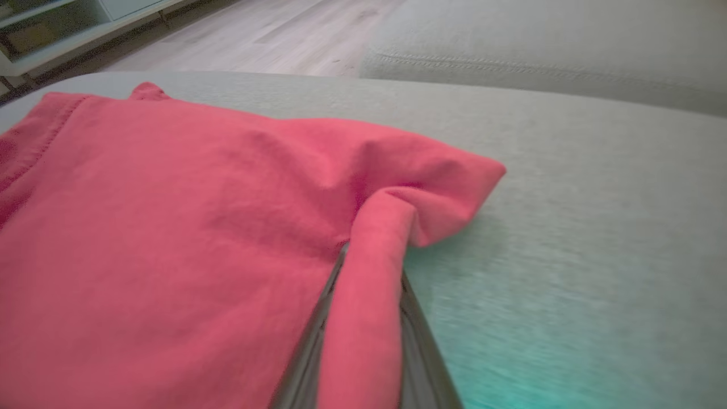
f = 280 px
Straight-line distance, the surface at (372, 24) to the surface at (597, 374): 1.762 meters.
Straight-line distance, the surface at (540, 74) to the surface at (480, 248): 0.321 meters.
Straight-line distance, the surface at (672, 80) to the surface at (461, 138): 0.314 meters.
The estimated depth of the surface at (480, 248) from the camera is 0.112 meters.
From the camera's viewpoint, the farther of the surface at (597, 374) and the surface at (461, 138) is the surface at (461, 138).
